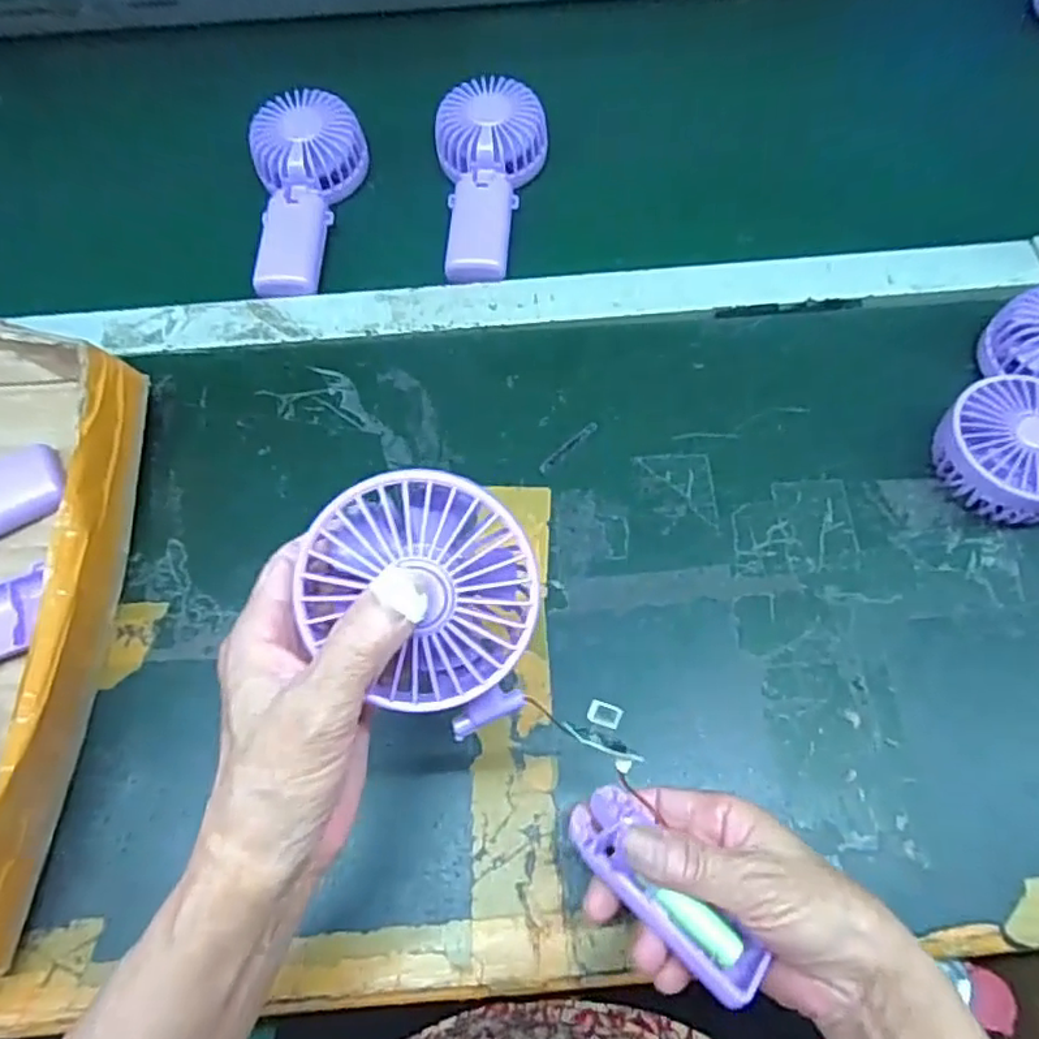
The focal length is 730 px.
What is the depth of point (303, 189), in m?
0.53
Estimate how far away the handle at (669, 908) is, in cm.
30.9
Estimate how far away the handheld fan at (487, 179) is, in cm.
55.3
